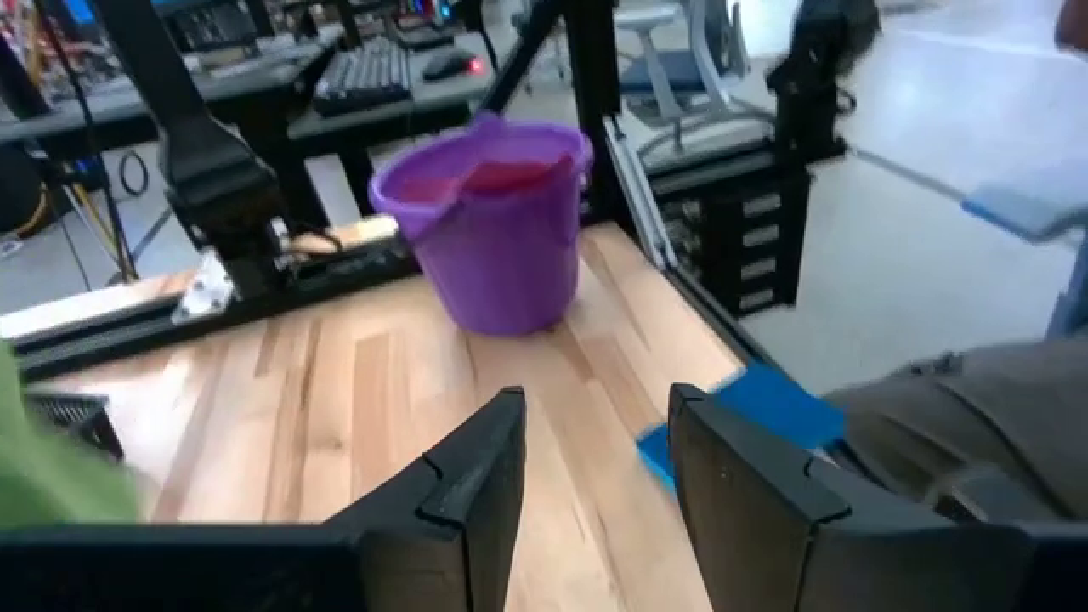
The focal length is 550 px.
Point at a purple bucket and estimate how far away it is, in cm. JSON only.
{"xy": [495, 211], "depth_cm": 37.3}
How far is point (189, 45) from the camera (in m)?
1.009
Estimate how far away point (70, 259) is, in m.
3.101
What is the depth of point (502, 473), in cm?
7.8
